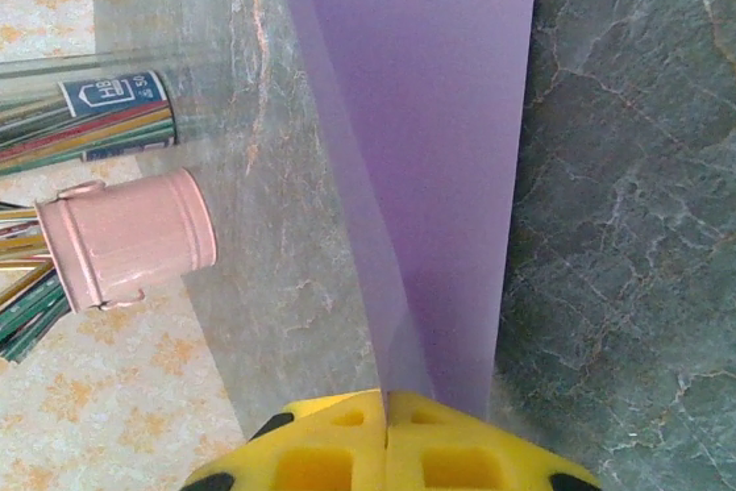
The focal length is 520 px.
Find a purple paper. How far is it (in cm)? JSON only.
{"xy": [412, 9], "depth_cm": 14.7}
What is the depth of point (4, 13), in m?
0.57
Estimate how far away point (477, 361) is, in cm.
17.0
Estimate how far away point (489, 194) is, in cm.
14.9
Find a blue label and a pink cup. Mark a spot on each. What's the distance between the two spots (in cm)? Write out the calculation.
Blue label: at (123, 92), depth ≈ 40.7 cm
Pink cup: at (119, 240), depth ≈ 39.1 cm
Offset in the image plane ≈ 11.7 cm
Depth offset = 40.7 − 39.1 = 1.6 cm
Total distance = √(offset in the image plane² + depth offset²) = √(11.7² + 1.6²) = 11.8 cm
